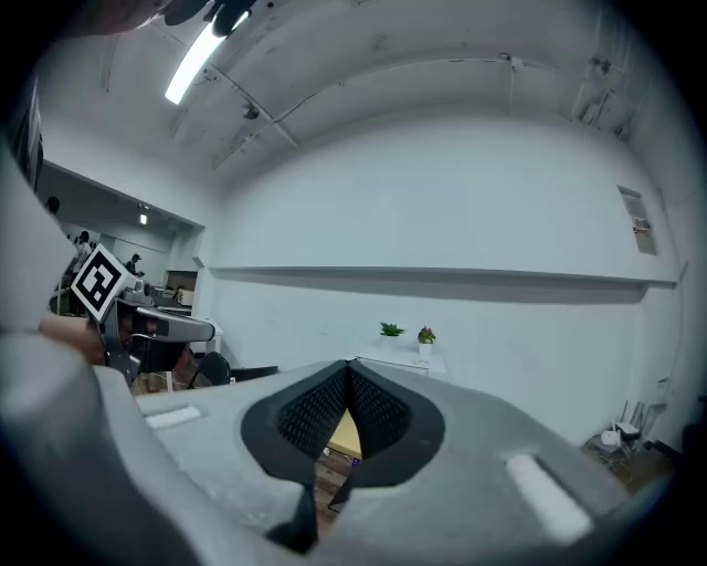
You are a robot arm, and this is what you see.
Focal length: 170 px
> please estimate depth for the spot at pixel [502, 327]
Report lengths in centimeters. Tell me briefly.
Roughly 77.1 cm from the viewpoint.
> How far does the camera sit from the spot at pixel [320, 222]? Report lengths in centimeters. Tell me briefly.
Close to 126.4 cm.
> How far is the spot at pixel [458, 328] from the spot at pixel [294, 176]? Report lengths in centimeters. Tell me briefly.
My estimate is 202.0 cm.
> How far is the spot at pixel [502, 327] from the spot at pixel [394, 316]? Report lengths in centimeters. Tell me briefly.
roughly 67.1 cm
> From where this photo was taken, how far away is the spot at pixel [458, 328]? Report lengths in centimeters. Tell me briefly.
I'd say 88.2 cm.
